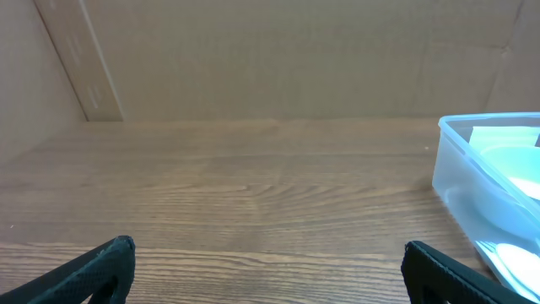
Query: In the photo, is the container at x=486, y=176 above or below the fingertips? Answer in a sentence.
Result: The container at x=486, y=176 appears above the fingertips in the photo.
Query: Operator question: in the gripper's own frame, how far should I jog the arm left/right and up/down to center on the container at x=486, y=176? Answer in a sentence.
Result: To line the gripper up with the container at x=486, y=176 in its own frame, it should move 19.9 cm to the right and 5.8 cm down.
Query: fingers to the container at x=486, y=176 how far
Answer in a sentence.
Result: The straight-line distance between the gripper tips and the container is 25.2 cm.
